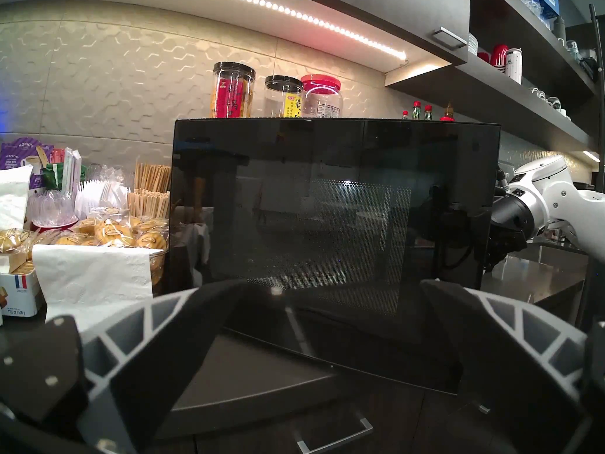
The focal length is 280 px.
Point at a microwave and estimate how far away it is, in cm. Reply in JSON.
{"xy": [332, 214], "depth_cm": 34.2}
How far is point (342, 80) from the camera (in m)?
0.964
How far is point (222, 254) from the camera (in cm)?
39.3
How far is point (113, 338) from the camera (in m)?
0.063
